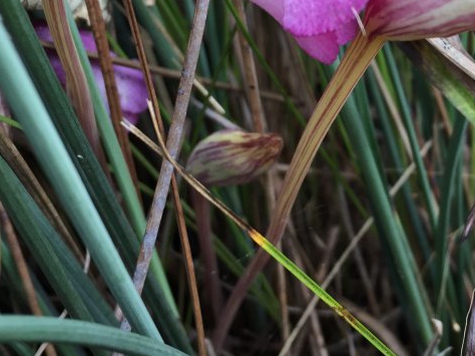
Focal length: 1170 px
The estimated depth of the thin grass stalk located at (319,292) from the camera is 13.5cm.
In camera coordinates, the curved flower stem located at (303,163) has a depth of 12.7cm.
